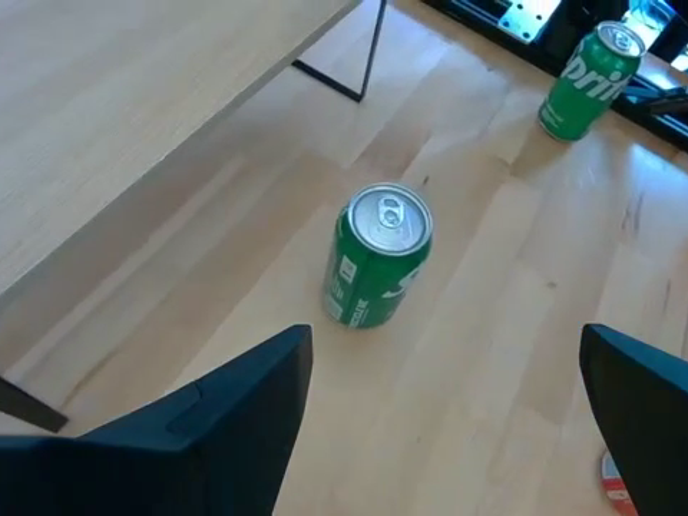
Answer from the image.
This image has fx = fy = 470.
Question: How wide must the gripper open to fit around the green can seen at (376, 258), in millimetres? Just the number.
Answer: 58

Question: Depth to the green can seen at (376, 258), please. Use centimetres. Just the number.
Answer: 28.4

